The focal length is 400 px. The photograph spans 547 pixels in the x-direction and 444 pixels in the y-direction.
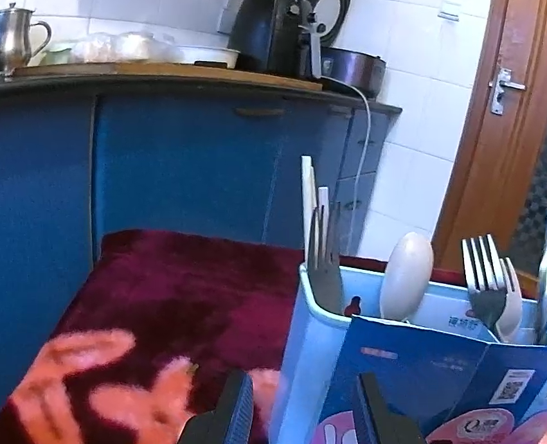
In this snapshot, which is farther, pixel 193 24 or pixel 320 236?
pixel 193 24

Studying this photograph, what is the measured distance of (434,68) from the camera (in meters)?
1.357

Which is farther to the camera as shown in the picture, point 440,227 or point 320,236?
point 440,227

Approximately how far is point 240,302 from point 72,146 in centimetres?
31.2

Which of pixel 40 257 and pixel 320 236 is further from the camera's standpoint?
pixel 40 257

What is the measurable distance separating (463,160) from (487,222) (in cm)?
25.0

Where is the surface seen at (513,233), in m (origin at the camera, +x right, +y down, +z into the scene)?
(0.897, 0.018, 1.301)

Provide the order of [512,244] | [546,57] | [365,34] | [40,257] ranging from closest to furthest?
[40,257], [546,57], [512,244], [365,34]

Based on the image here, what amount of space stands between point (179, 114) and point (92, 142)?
161 millimetres

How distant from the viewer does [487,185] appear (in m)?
1.316

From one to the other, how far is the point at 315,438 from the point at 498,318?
0.137 meters

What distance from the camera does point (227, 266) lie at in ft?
1.412

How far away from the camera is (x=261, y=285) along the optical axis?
1.327ft

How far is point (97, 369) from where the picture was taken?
25.4cm

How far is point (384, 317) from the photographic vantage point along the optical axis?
0.212 metres

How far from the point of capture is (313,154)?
41.19 inches

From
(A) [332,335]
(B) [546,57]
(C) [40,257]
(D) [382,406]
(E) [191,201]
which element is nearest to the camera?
(D) [382,406]

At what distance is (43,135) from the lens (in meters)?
0.427

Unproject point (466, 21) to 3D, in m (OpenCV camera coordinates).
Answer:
(0.699, -0.789, 1.237)

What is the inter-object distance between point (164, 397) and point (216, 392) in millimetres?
36

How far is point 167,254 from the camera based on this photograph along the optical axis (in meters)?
0.434

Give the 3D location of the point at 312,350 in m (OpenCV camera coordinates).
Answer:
(0.017, 0.057, 0.169)

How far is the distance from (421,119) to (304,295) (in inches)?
56.29
